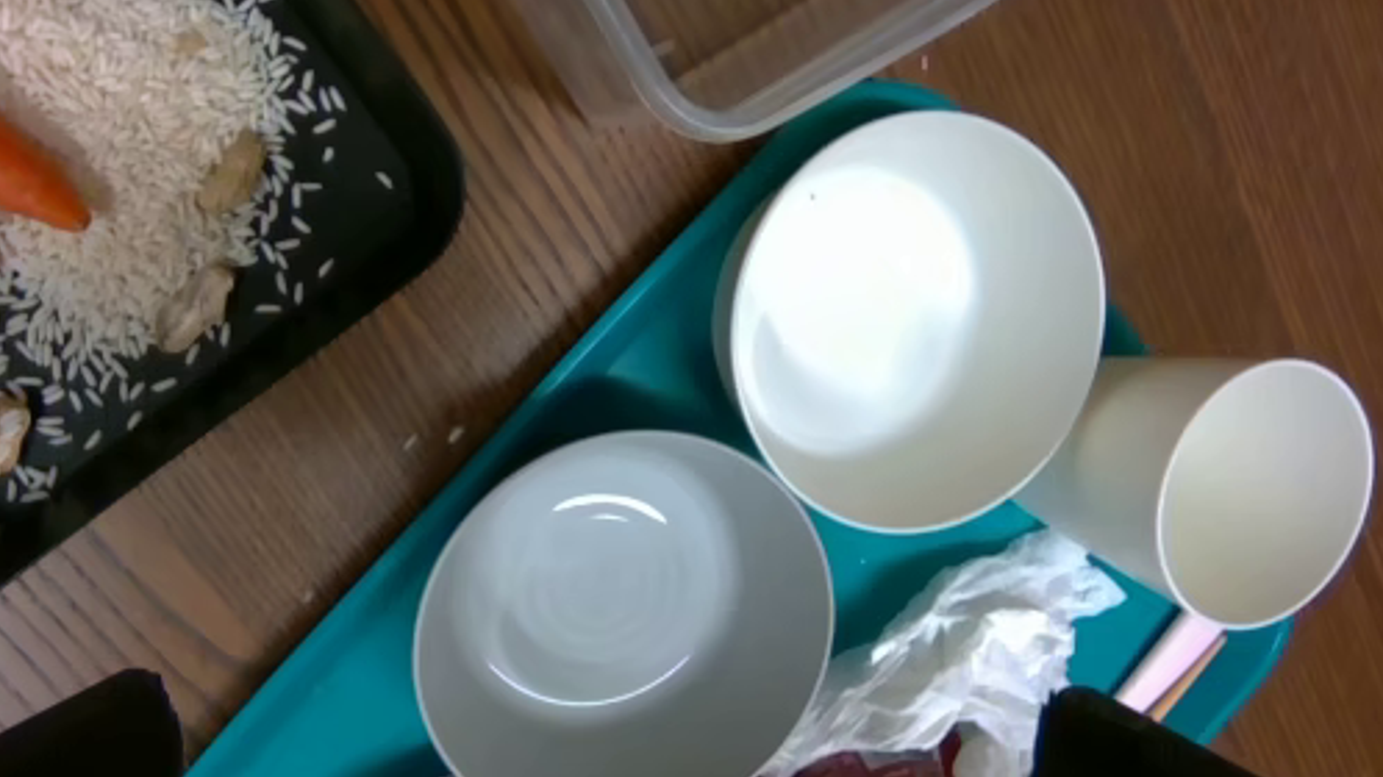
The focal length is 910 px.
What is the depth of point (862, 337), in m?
0.299
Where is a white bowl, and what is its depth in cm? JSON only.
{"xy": [626, 609], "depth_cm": 29.4}
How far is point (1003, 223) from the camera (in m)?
0.275
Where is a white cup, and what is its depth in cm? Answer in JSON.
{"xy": [1201, 481], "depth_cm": 29.0}
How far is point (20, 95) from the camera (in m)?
0.216
